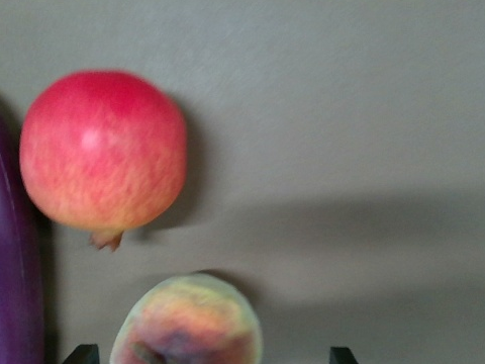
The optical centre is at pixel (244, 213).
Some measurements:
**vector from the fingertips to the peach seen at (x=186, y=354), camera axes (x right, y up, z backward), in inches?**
(-0.6, -0.2, -0.7)

